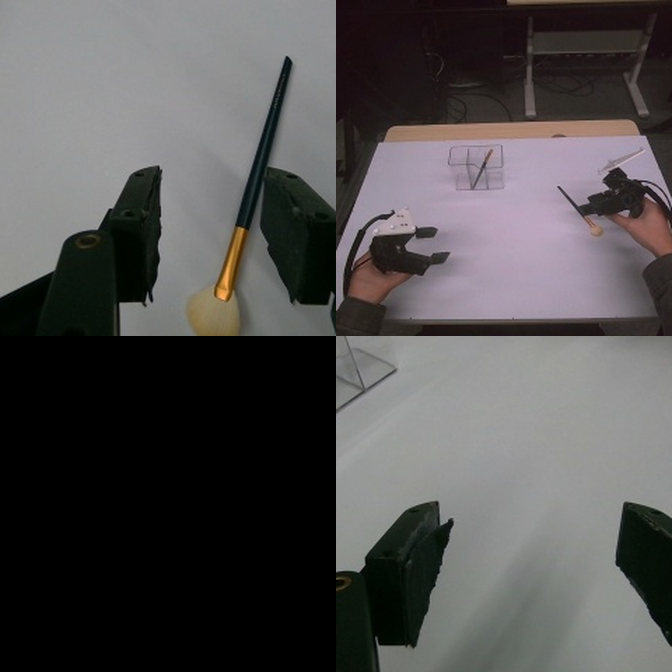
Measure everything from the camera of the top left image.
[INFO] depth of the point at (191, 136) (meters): 0.18
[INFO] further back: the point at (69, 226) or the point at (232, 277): point at (69, 226)
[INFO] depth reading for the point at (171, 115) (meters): 0.19
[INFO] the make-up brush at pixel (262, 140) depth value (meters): 0.17
